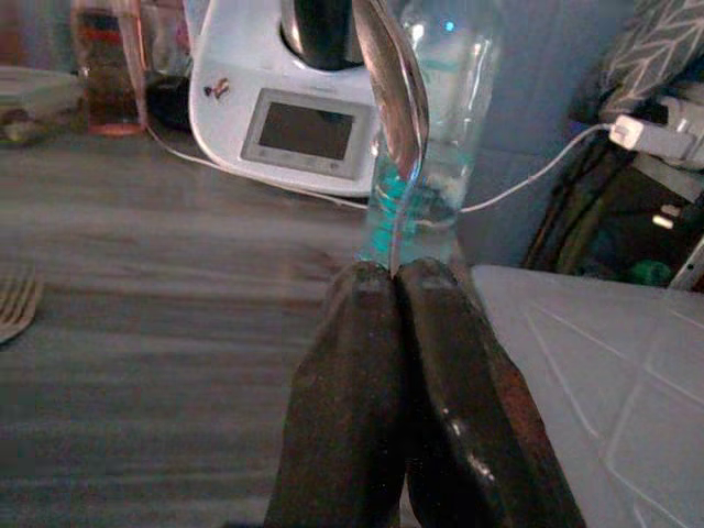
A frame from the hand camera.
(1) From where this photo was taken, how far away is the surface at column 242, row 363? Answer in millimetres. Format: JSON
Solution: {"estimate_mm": 242}
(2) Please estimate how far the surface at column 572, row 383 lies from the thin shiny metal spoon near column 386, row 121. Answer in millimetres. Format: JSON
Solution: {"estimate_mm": 233}
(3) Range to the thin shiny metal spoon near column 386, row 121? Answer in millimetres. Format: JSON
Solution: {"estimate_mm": 113}
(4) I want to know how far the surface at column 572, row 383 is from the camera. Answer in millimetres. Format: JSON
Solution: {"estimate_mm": 272}
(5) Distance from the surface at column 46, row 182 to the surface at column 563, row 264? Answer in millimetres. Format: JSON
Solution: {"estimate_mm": 660}
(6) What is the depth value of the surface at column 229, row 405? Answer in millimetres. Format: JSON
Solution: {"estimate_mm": 217}
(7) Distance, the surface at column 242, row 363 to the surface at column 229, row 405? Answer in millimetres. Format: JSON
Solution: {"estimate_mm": 29}
